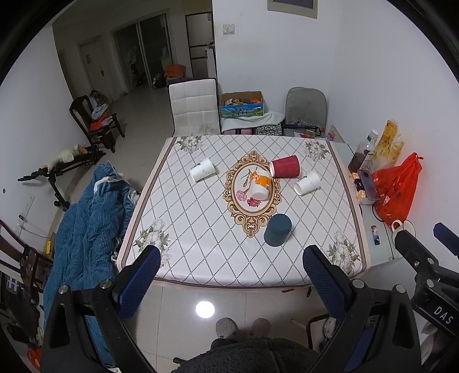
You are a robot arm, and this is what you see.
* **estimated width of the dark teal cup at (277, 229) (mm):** 70
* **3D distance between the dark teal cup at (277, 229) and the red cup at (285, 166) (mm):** 281
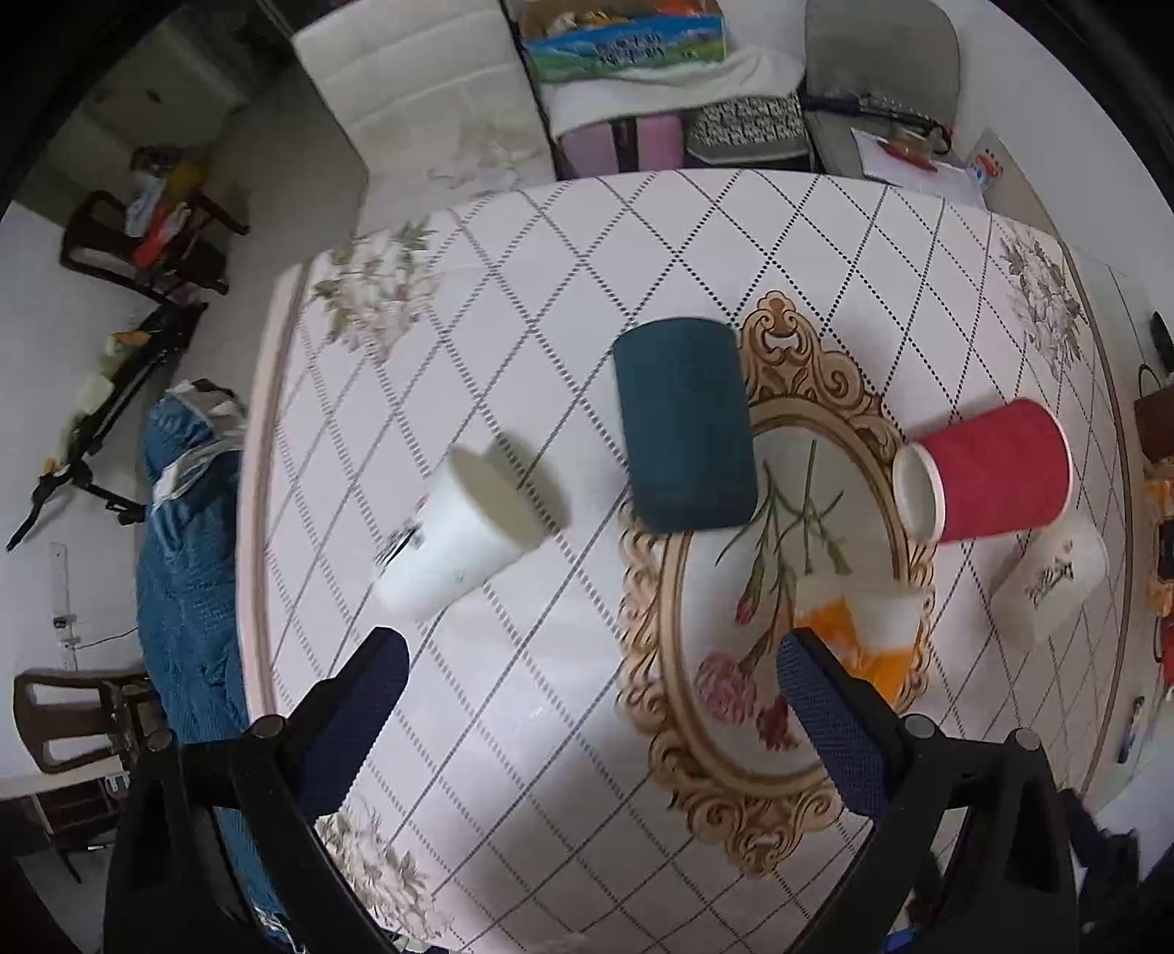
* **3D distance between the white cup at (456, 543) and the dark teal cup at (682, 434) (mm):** 124
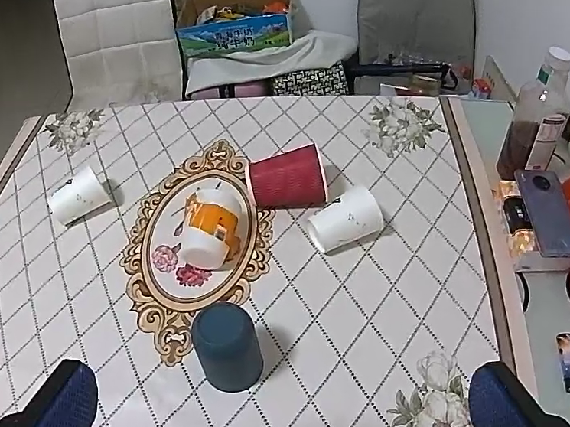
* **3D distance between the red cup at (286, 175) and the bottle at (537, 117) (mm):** 366
